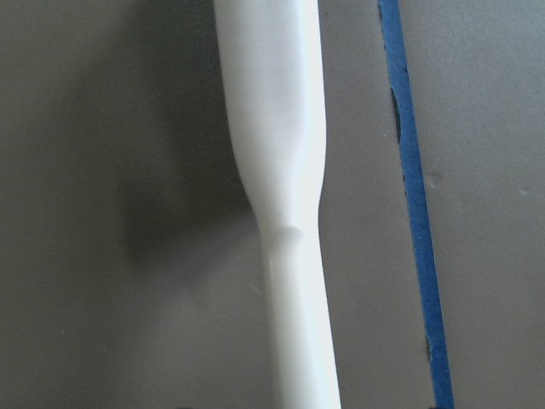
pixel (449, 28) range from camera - 0.20 m
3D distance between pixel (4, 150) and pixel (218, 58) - 0.12 m
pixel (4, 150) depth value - 0.21 m
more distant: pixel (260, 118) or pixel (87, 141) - pixel (87, 141)
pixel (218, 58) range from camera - 0.20 m
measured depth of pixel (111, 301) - 0.22 m
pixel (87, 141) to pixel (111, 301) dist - 0.09 m
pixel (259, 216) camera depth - 0.15 m
